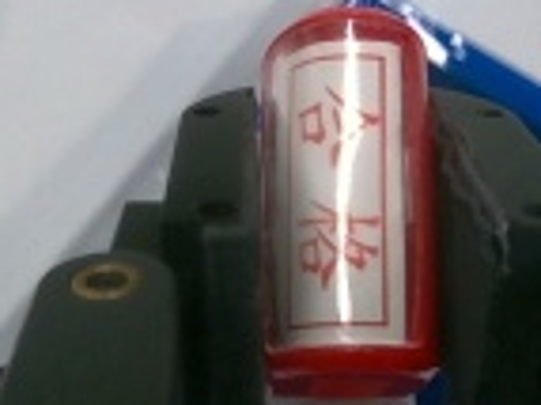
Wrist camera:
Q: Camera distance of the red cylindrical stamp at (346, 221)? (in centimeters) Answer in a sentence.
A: The estimated depth of the red cylindrical stamp at (346, 221) from the camera is 10 centimetres.
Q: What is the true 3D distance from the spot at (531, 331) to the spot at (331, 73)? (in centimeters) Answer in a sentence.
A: Going straight from the spot at (531, 331) to the spot at (331, 73) covers 4 centimetres.
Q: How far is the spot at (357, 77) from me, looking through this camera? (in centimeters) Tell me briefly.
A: The depth at the spot at (357, 77) is 10 centimetres.
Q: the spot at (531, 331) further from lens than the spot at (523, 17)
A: no
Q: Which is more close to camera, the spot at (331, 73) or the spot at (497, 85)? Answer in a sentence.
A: Weighing the spot at (331, 73) against the spot at (497, 85) for camera distance, the nearer is the spot at (331, 73).
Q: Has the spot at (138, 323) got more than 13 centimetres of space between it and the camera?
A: no
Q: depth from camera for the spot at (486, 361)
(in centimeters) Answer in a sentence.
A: From the viewpoint of this photo, the spot at (486, 361) is 9 centimetres away.
